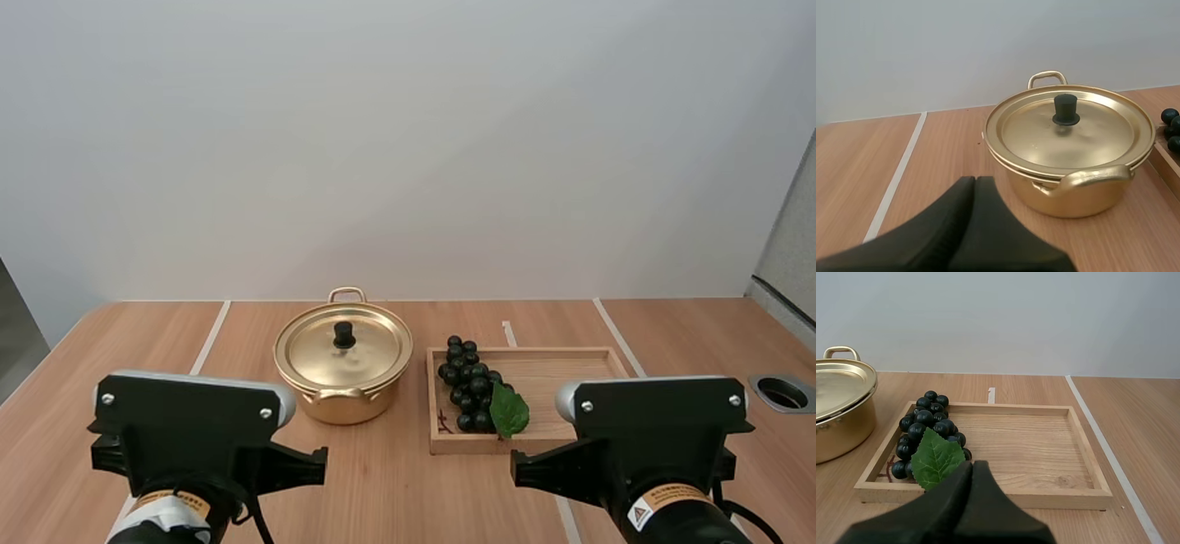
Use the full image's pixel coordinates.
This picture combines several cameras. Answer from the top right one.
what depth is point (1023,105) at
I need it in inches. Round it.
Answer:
About 13 inches.
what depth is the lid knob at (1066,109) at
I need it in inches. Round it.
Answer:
About 10 inches.
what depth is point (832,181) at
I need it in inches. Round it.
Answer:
About 15 inches.
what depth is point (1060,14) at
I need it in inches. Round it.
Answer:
About 16 inches.
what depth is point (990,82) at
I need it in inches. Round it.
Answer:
About 19 inches.
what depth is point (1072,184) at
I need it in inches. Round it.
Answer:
About 8 inches.
